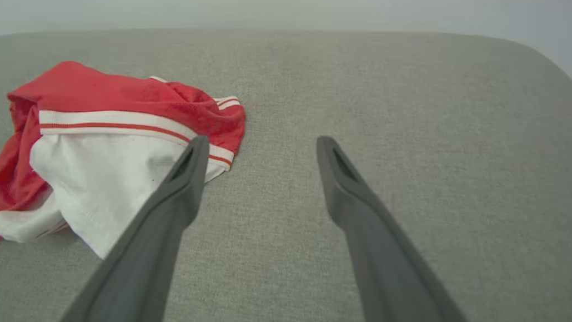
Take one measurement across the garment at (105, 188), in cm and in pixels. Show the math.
Physical span ≈ 14.1 cm
Opposite edges: (94, 250), (126, 76)
Span in the image = sqrt((126 - 94)^2 + (250 - 76)^2) = 177 px
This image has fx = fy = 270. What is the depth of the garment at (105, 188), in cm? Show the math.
Depth = focal length * physical span / span in the image = 270 * 14.1 / 177 = 21.5 cm
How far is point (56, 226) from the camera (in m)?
0.20
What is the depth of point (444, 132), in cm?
26.6
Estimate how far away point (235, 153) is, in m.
0.26
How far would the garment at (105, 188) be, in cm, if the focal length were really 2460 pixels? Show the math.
Depth = focal length * physical span / span in the image = 2460 * 14.1 / 177 = 196.0 cm
